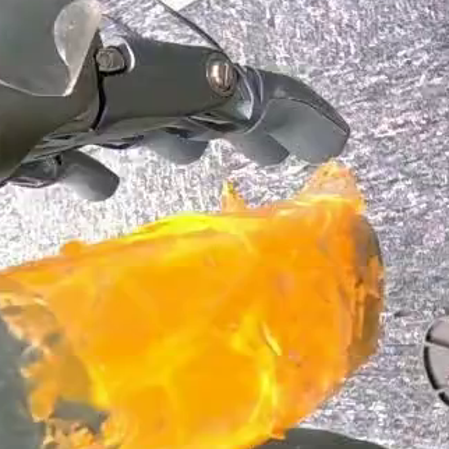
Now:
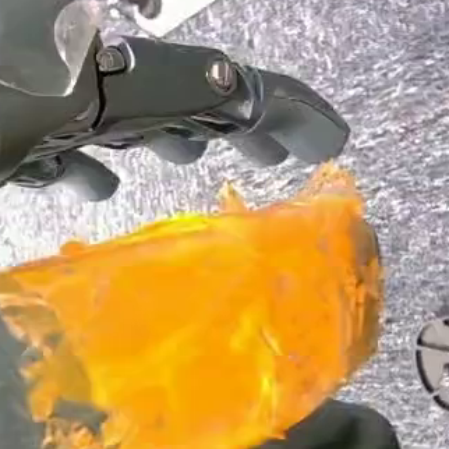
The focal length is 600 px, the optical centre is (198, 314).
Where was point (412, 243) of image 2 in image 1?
[426, 237]
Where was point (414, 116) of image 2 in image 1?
[437, 108]
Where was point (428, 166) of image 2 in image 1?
[448, 160]
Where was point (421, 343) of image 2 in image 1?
[430, 340]
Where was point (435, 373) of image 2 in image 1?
[442, 371]
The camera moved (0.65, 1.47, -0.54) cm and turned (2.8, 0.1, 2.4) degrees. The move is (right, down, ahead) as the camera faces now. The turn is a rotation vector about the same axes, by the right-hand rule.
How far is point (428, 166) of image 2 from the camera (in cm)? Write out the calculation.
Match in image 1: (448, 160)
Lens distortion: small
Corrected for the turn = (448, 160) rotated by (-2.8, -0.1, -2.4) degrees = (438, 181)
Disparity in y = 181 - 166 = 15 px
Pixels from centre = 181 - 314 = -133 px
Depth = (focal length × move down - pixels from centre × move ahead) / disparity = (600 × 1.47 - (-133) × (-0.54)) / 15 = (882 - 71.82) / 15 = 810.18 / 15 = 54.0 cm
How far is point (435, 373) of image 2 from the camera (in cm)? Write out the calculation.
Match in image 1: (442, 371)
Lens distortion: small
Corrected for the turn = (442, 371) rotated by (-2.8, -0.1, -2.4) degrees = (445, 390)
Disparity in y = 390 - 373 = 17 px
Pixels from centre = 390 - 314 = 76 px
Depth = (focal length × move down - pixels from centre × move ahead) / disparity = (600 × 1.47 - 76 × (-0.54)) / 17 = (882 - (-41.04)) / 17 = 923.04 / 17 = 54.3 cm
